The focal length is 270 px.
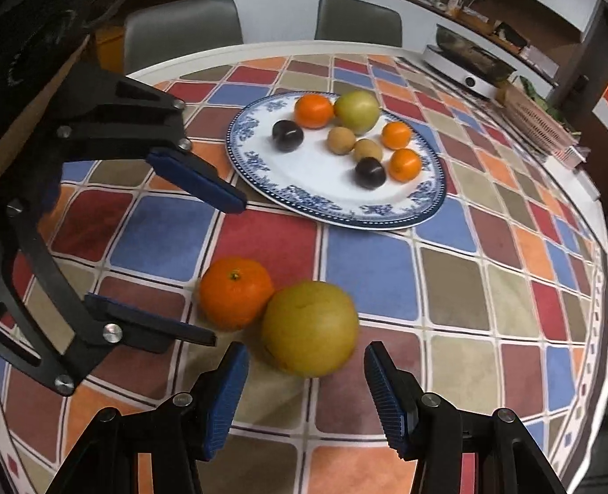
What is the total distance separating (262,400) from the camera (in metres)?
0.129

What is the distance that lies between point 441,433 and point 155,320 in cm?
10.6

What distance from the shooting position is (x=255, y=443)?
115 mm

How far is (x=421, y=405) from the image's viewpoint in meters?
0.070

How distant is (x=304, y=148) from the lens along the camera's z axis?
24.6cm

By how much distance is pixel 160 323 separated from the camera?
92mm

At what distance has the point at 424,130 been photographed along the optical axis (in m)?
0.327

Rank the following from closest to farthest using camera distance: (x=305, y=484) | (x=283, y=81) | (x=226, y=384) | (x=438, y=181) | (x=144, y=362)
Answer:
(x=226, y=384) → (x=305, y=484) → (x=144, y=362) → (x=438, y=181) → (x=283, y=81)

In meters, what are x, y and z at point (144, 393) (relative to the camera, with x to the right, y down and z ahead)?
(-0.091, 0.080, 0.118)

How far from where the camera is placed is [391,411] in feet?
0.245

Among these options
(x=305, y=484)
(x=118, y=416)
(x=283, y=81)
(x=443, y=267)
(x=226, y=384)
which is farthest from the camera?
(x=283, y=81)

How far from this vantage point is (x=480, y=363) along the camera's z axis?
0.158 metres

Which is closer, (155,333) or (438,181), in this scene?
(155,333)

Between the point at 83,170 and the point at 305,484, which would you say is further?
the point at 83,170

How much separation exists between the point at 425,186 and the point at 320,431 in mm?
220

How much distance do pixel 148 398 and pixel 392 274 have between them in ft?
0.586

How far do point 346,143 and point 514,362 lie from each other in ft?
0.795

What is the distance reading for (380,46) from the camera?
0.628 metres

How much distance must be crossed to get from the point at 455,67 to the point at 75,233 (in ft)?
2.655

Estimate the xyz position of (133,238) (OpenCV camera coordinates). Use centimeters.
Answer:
(-12.4, -0.9, 17.1)

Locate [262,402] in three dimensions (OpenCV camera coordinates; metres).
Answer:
(-0.023, 0.083, 0.129)

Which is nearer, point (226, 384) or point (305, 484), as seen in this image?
point (226, 384)

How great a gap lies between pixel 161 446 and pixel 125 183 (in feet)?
0.720
